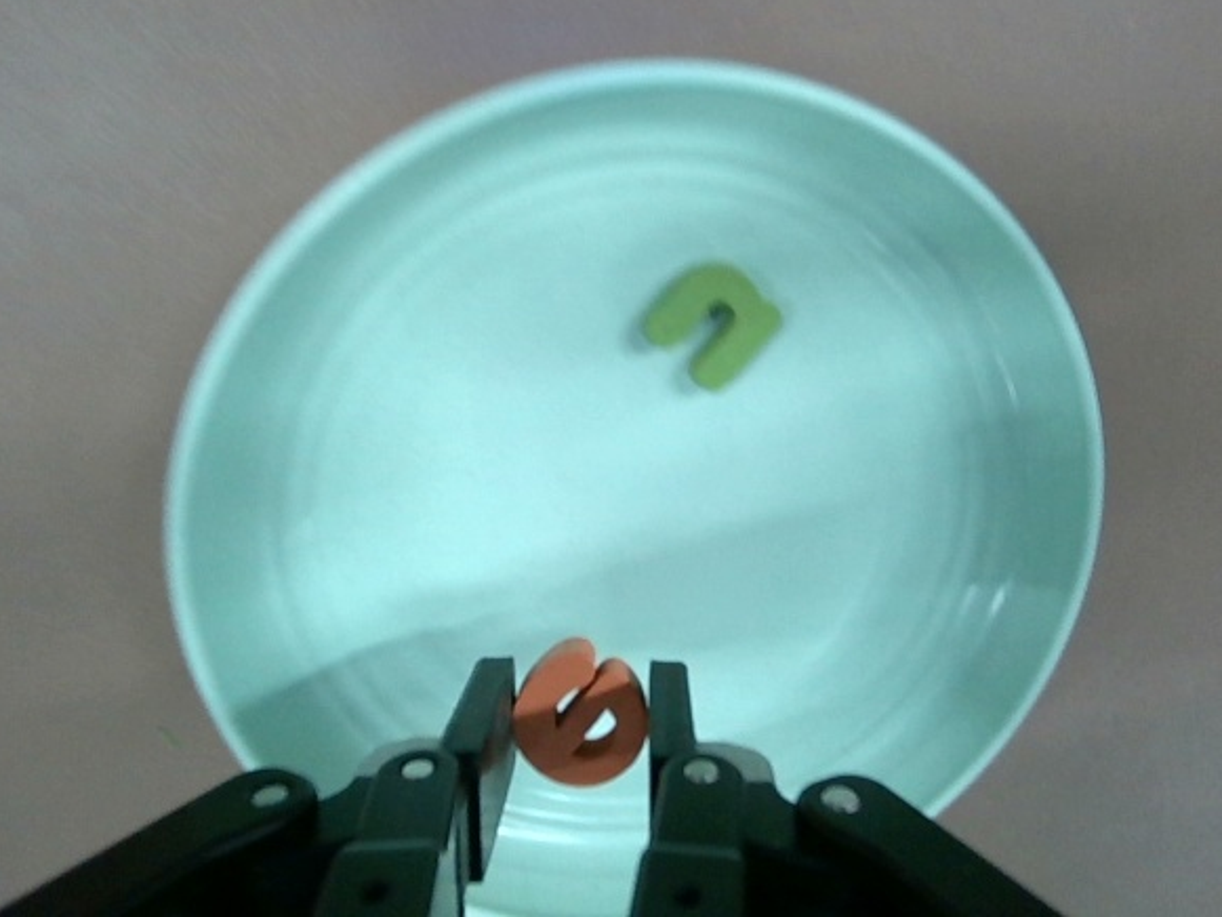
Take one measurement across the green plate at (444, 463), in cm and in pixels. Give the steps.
True size ≈ 18.8 cm
Edges: (180, 414), (1101, 446)
Size in pixels = √((1101 − 180)² + (446 − 414)²) = 922 px
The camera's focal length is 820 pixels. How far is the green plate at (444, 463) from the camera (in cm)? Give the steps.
Distance = focal length × true size ÷ size in pixels = 820 × 18.8 ÷ 922 = 16.7 cm
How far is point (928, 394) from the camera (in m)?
0.19
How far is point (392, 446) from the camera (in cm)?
17.9
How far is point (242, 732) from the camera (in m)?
0.17
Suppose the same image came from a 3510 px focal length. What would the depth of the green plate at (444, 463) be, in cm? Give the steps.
Distance = focal length × true size ÷ size in pixels = 3510 × 18.8 ÷ 922 = 71.6 cm
